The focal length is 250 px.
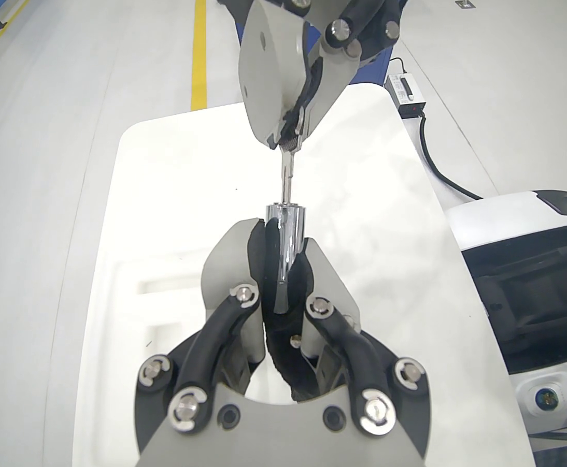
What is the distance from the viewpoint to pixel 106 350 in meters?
0.328

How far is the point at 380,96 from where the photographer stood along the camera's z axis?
53.3 cm

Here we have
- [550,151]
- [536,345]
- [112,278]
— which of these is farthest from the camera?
[550,151]

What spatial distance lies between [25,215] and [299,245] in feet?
5.912

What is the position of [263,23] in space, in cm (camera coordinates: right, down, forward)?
(-0.7, -7.3, 8.5)

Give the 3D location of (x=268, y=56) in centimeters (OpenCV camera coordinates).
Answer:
(-0.5, -6.2, 8.7)

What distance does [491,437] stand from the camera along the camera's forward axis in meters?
0.267

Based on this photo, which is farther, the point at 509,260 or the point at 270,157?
the point at 509,260

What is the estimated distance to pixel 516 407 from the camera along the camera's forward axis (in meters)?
0.277

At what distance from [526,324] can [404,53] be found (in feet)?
5.552

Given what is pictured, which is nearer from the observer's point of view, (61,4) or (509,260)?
(509,260)

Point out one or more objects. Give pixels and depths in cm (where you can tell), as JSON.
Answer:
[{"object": "chrome cylinder", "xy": [285, 239], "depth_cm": 10.5}, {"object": "small black box", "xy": [405, 95], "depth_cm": 126.2}, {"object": "small metal key", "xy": [287, 171]}]

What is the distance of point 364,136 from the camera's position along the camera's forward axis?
49.1 cm

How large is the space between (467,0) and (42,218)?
127.98 inches

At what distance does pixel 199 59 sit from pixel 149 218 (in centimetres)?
169.1

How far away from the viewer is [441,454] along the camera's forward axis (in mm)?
265

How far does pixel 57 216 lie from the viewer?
1217 millimetres

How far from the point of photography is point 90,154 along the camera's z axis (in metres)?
1.376
